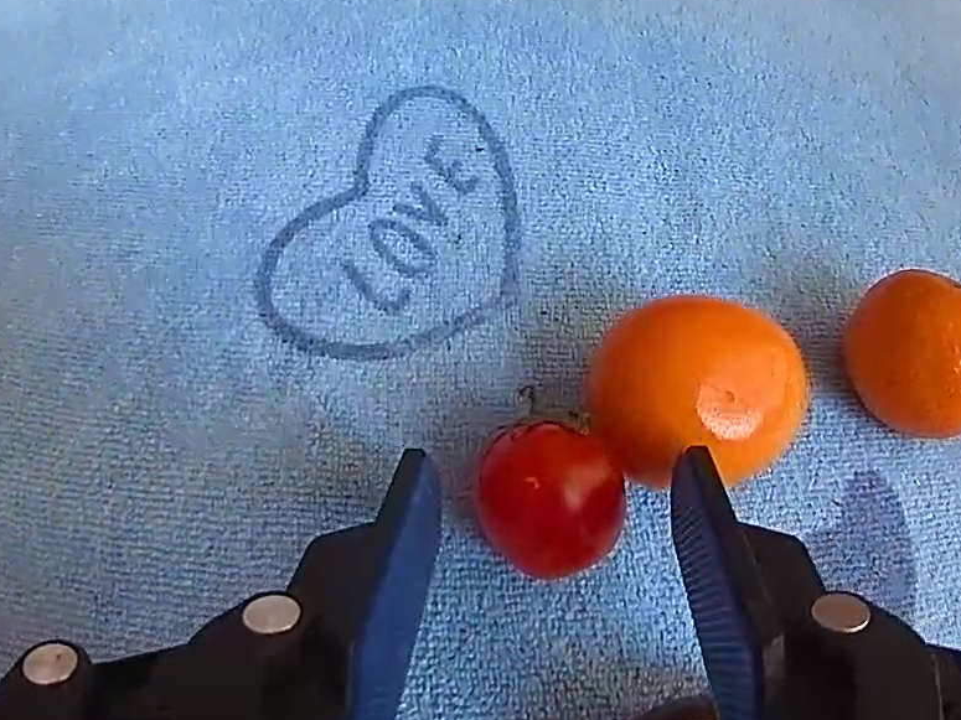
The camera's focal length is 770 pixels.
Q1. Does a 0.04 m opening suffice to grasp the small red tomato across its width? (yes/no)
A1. yes

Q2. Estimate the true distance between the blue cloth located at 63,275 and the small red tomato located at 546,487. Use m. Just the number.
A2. 0.12

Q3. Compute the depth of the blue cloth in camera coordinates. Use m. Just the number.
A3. 0.15

